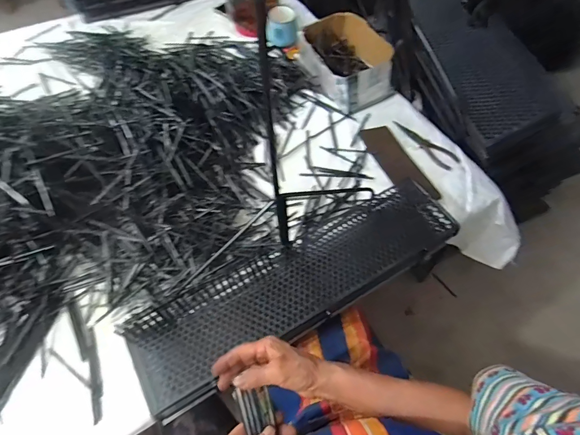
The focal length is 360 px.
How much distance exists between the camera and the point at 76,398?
0.618 metres

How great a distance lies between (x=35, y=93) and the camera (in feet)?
3.460

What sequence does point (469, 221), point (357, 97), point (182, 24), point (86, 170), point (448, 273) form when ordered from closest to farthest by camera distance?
point (86, 170) < point (469, 221) < point (357, 97) < point (182, 24) < point (448, 273)

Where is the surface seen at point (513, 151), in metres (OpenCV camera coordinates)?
(0.733, -0.214, 1.143)

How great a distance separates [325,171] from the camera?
0.877 m

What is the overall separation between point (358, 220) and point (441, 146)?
35.9 cm

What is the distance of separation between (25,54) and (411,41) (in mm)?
1179

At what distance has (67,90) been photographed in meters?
1.065

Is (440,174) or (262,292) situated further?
(440,174)

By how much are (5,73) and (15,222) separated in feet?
2.250

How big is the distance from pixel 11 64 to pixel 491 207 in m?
1.441

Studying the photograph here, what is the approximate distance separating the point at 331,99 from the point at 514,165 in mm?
688

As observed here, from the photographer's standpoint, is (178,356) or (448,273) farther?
(448,273)

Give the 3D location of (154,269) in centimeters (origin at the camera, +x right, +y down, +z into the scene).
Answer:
(-26.5, 10.3, 70.6)

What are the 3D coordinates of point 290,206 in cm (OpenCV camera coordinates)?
(0.3, -2.5, 83.0)

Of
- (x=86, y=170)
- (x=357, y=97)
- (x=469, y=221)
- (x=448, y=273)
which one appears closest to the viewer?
(x=86, y=170)

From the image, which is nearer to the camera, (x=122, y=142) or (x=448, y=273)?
(x=122, y=142)

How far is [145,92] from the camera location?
90.2 centimetres

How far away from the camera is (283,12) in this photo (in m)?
1.056

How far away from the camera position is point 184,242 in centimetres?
72.8

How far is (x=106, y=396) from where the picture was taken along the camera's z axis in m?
0.618

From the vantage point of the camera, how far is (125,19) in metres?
1.278

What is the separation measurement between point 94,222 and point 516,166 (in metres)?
1.256
